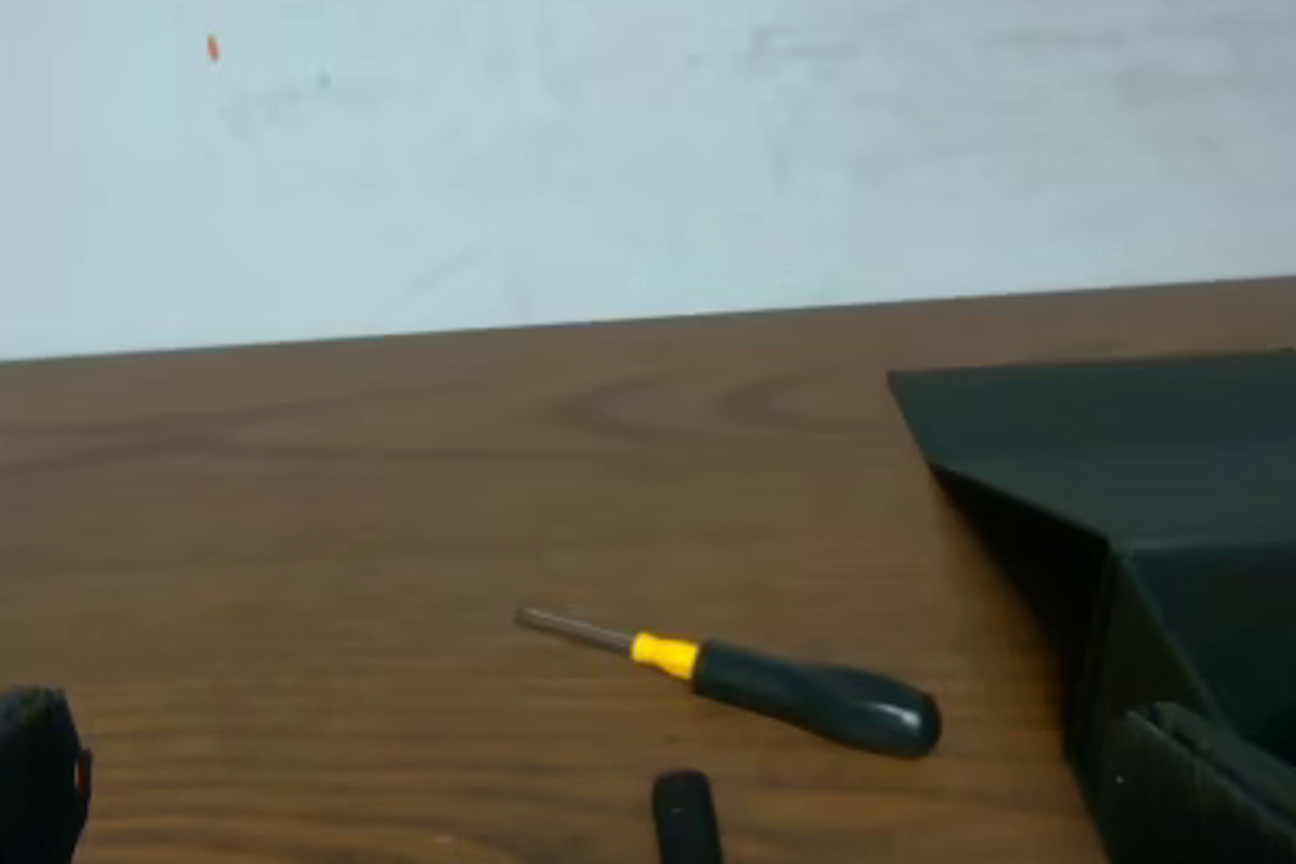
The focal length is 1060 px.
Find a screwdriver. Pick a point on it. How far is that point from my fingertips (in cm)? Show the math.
Where the fingertips would meet: at (590, 756), depth ≈ 9.5 cm
Screwdriver: at (855, 706), depth ≈ 32.0 cm
Ahead = object depth - fingertip depth = 32.0 - 9.5 = 22.5 cm
Right of the fingertips ≈ 7.8 cm
Down from the fingertips ≈ 6.5 cm
Distance = √(ahead² + right² + down²) = √(22.5² + 7.8² + 6.5²) = 24.7 cm
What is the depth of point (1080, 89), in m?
0.539
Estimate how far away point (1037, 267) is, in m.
0.587
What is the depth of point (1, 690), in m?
0.380
